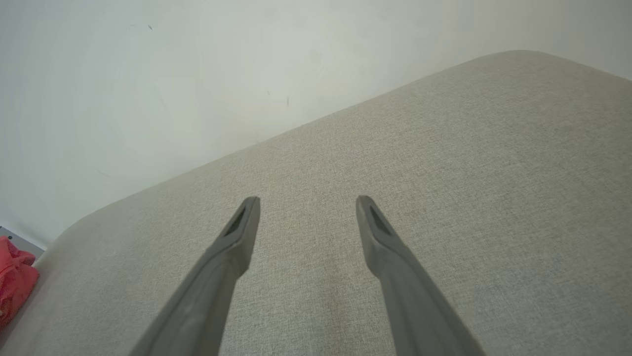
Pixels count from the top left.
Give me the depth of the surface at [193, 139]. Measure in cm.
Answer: 61 cm.
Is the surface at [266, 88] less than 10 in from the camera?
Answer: No.
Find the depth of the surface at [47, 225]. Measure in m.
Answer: 0.77 m.
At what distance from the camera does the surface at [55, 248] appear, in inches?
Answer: 18 in.
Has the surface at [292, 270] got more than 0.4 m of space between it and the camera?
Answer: No.
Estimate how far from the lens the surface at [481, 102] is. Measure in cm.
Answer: 29 cm.
